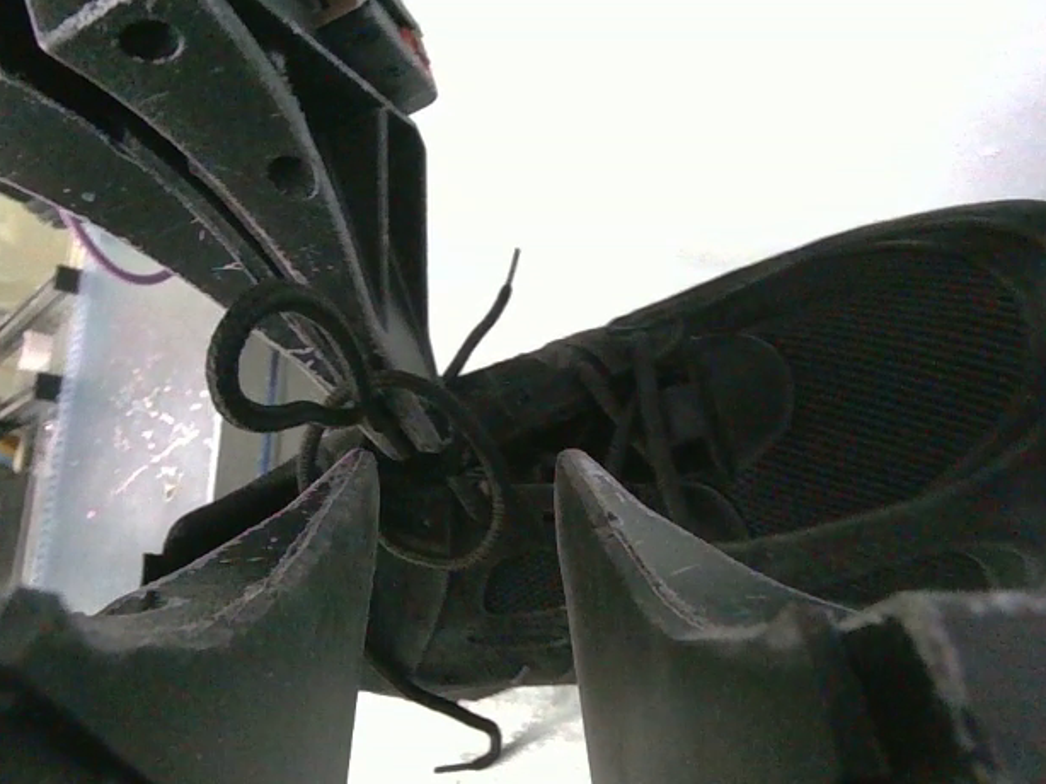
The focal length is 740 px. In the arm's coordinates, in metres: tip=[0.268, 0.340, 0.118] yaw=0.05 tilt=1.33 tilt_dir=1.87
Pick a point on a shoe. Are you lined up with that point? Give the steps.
Shoe: pixel (885, 409)
Going straight down, the gripper lands at: (726, 519)
Gap right in the picture ≈ 0.066 m
Gap up in the picture ≈ 0.007 m
Picture right, in the arm's axes = (cos(yaw), sin(yaw)) = (cos(0.05), sin(0.05)) = (0.999, 0.050)
Picture up, in the arm's axes = (-sin(yaw), cos(yaw)) = (-0.050, 0.999)
Move = gap right * picture right + gap up * picture up = 0.066 * (0.999, 0.050) + 0.007 * (-0.050, 0.999) = (0.066, 0.010) m
Target = tip + move = (0.268, 0.340) + (0.066, 0.010) = (0.334, 0.350) m
Length of the move = sqrt(0.066^2 + 0.010^2) = 0.067 m
Lined up (within 0.02 m)? 0.067 >= 0.02, so no
